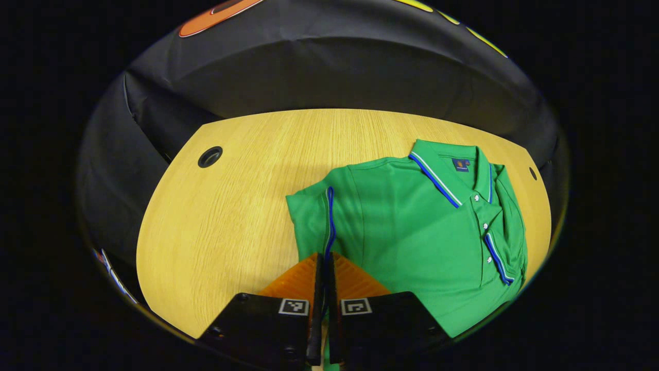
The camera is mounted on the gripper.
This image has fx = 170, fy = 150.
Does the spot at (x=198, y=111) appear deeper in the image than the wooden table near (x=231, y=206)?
yes

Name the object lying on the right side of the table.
It is a green polo shirt with striped trim.

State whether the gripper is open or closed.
The gripper appears closed, with its fingers together.

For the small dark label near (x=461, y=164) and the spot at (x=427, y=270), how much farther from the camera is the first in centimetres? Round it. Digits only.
8

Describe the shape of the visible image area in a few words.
Rounded fisheye view with black edges.

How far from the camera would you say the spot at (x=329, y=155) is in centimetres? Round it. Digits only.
22

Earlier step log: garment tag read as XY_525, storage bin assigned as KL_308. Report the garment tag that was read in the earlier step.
The garment tag was read as XY_525.

